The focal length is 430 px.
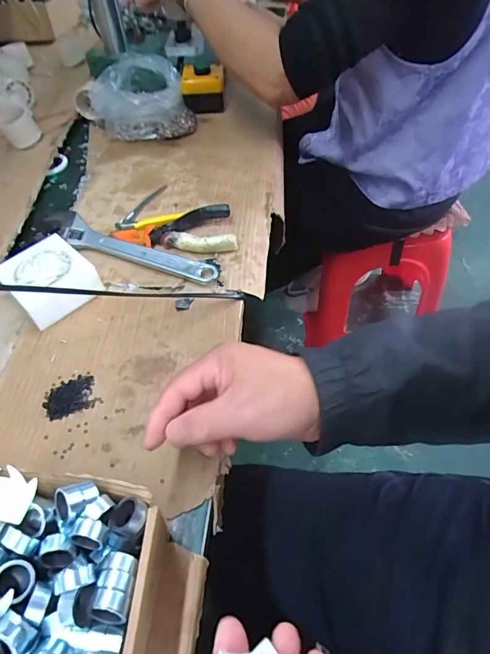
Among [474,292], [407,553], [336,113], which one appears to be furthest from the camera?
[474,292]

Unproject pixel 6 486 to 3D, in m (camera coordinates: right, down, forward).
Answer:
(-0.156, 0.104, 0.279)

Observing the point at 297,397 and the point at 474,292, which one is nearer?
the point at 297,397

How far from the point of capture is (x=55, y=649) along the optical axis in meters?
0.236

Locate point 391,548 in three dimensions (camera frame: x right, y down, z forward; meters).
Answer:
(0.141, 0.212, 0.408)

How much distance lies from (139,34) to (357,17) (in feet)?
2.133

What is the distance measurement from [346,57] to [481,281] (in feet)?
3.573

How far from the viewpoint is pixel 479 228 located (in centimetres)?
161.0

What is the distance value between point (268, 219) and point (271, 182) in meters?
0.084

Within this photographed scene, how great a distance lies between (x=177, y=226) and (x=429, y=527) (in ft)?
1.412

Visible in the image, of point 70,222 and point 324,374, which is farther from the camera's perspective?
point 70,222

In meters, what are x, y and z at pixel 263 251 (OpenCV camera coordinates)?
(0.023, -0.096, 0.538)

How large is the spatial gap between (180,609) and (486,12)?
767 millimetres

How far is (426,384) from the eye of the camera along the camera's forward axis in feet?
1.006

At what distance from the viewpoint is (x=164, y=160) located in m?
0.650

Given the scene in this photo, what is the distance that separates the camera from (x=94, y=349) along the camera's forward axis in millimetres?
438

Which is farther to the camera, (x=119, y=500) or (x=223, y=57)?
(x=223, y=57)

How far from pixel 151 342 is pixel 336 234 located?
51.3 cm

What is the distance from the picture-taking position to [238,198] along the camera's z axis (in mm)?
587

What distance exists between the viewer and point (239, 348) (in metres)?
0.320

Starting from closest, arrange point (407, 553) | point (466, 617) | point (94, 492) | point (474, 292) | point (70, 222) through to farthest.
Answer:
point (94, 492), point (466, 617), point (407, 553), point (70, 222), point (474, 292)

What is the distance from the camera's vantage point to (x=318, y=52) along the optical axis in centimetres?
56.4

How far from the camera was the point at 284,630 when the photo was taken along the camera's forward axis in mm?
234
